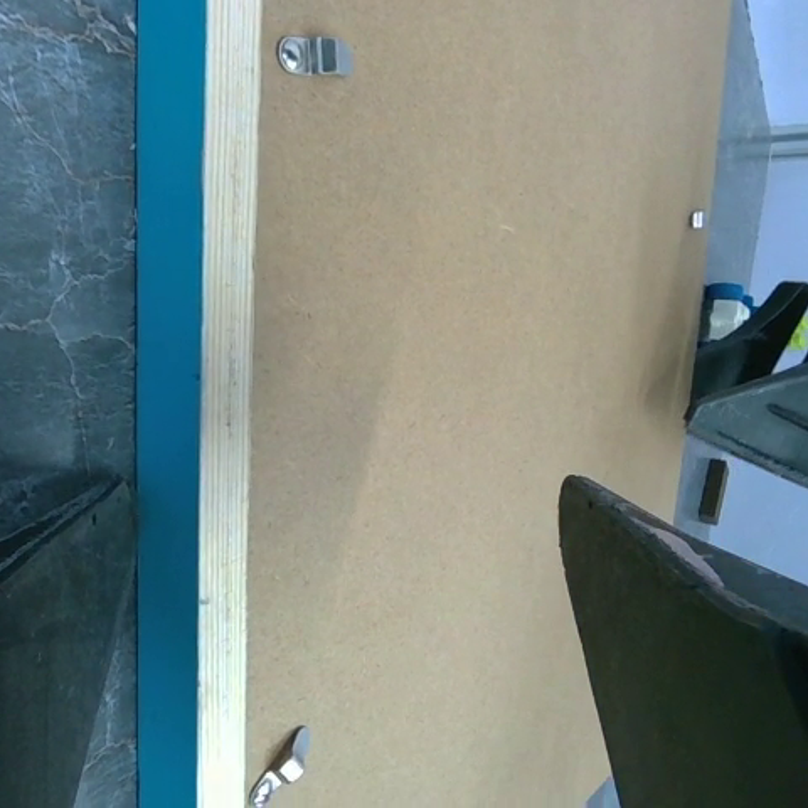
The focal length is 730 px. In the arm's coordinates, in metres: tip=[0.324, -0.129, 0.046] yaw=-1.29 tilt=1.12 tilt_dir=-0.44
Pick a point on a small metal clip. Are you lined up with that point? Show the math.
Small metal clip: at (310, 54)
Spot straight below the gripper: (245, 478)
Error right in the picture ≈ 0.020 m
Error up in the picture ≈ 0.096 m
Picture right, in the arm's axes = (cos(yaw), sin(yaw)) = (cos(-1.29), sin(-1.29)) = (0.277, -0.961)
Picture up, in the arm's axes = (-sin(yaw), cos(yaw)) = (0.961, 0.277)
Move = error right × picture right + error up × picture up = 0.020 × (0.277, -0.961) + 0.096 × (0.961, 0.277) = (0.098, 0.007) m
Target = tip + move = (0.324, -0.129) + (0.098, 0.007) = (0.422, -0.122) m
Distance to move = √(0.098² + 0.007²) = 0.098 m
Lined up (within 0.02 m)? 0.098 ≥ 0.02, so no
